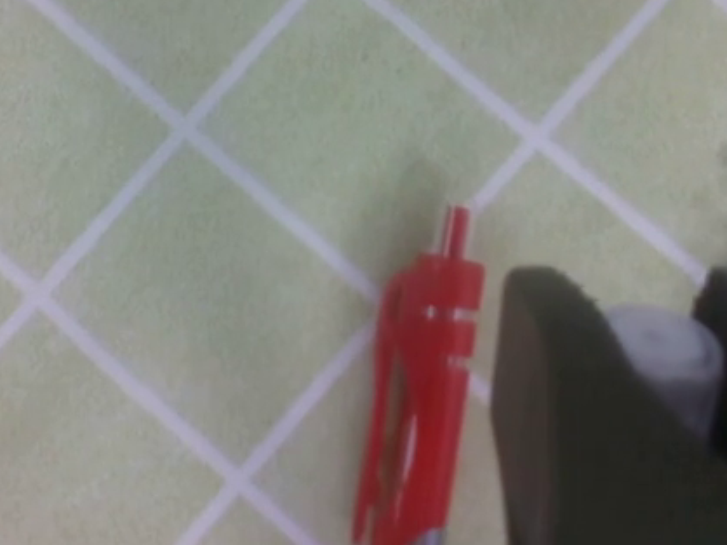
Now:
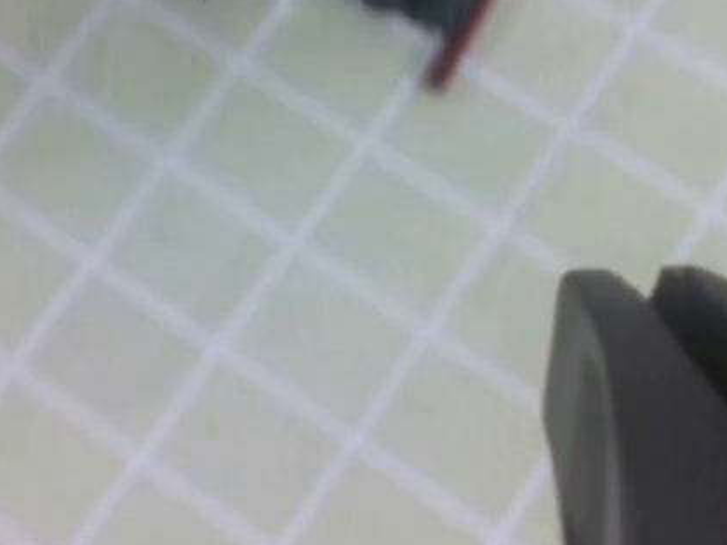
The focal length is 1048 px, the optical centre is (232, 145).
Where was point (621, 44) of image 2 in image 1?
out of view
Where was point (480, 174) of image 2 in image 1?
out of view
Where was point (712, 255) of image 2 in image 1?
out of view
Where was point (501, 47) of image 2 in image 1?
out of view
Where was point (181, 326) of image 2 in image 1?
out of view
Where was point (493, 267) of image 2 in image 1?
out of view
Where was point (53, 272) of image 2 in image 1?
out of view
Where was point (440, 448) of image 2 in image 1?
out of view
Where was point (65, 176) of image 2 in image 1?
out of view
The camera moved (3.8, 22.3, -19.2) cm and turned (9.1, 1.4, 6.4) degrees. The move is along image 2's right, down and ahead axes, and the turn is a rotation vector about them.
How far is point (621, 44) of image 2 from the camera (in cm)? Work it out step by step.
Same point in image 1: out of view, so can't triangulate
Depth ≈ 33.7 cm
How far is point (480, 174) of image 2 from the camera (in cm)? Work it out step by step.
Same point in image 1: out of view, so can't triangulate
Depth ≈ 32.8 cm
